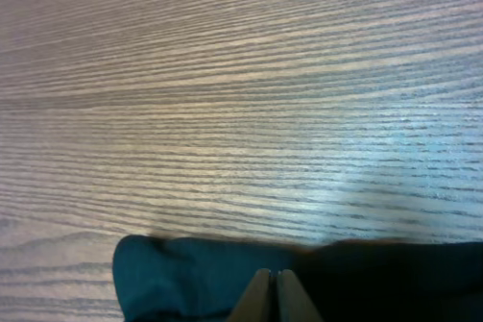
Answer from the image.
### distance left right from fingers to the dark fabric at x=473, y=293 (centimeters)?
Right 7.8 centimeters.

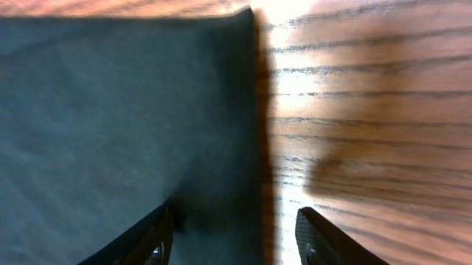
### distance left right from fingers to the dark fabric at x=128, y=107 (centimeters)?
Left 5.0 centimeters.

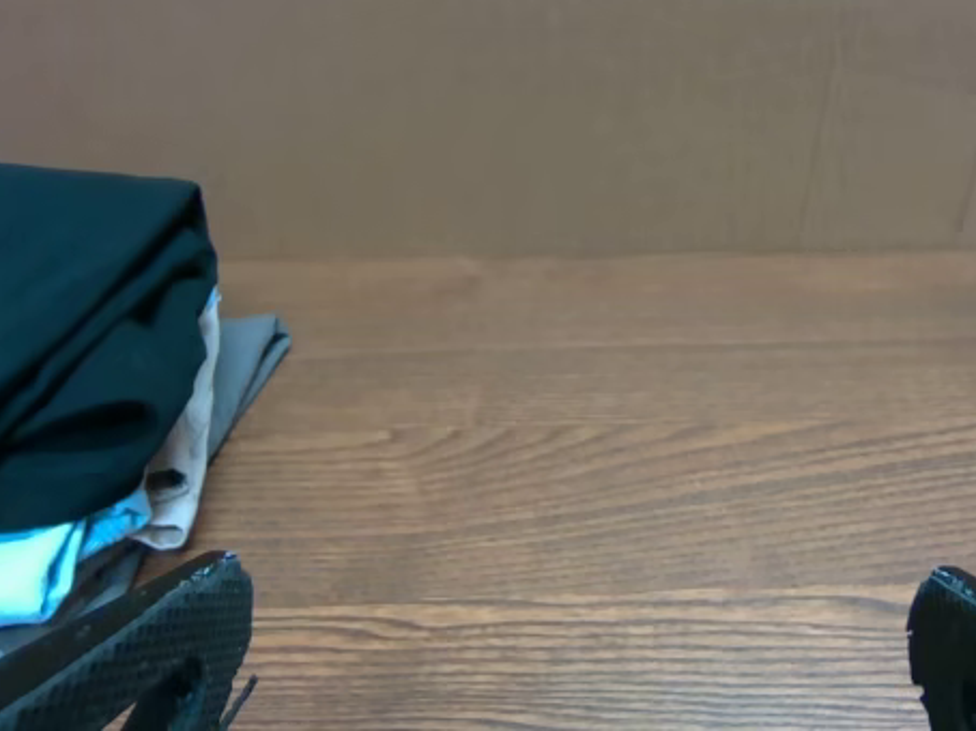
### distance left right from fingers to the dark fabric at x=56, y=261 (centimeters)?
Left 24.0 centimeters.

